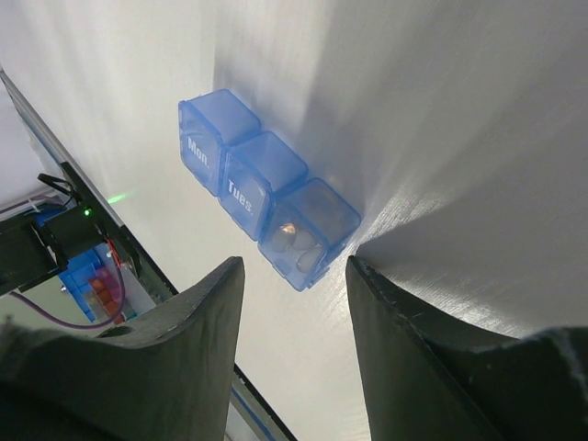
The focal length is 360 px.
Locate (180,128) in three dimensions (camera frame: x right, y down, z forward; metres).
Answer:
(-0.050, -0.040, 0.152)

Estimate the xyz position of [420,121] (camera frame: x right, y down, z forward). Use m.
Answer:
(0.034, -0.028, 0.099)

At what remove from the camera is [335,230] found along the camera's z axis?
12.5 centimetres

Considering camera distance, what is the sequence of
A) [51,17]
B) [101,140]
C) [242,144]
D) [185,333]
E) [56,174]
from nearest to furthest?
[185,333]
[242,144]
[51,17]
[101,140]
[56,174]

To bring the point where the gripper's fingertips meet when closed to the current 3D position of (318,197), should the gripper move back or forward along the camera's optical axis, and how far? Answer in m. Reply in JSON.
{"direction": "back", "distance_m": 0.020}

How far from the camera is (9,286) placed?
1.402ft

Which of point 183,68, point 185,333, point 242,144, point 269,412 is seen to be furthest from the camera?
point 269,412

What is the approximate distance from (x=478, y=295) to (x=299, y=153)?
0.081 metres

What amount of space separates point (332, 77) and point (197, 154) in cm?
7.0

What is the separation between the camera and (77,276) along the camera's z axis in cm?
79.1

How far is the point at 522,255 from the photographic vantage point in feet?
0.316

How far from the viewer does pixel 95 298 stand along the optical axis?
0.799 metres

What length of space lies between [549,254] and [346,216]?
6.2 cm

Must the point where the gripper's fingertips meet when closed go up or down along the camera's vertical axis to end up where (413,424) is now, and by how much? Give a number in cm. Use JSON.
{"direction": "down", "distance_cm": 2.4}

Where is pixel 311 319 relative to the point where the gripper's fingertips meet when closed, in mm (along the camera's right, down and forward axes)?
(9, 38, 55)

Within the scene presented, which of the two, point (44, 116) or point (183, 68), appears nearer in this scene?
point (183, 68)

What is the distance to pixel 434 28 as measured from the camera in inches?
3.35

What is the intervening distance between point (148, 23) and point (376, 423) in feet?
0.649

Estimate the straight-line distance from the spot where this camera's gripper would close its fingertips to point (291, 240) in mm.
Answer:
17

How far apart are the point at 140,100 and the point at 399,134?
189 mm

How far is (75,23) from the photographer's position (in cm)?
24.6

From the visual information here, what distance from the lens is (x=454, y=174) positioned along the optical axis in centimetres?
9.9

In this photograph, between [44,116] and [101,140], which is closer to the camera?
[101,140]

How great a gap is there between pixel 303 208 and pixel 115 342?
76 mm

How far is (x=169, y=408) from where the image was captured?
6.6cm

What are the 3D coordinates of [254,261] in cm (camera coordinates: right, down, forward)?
(-2.7, 2.4, 22.2)
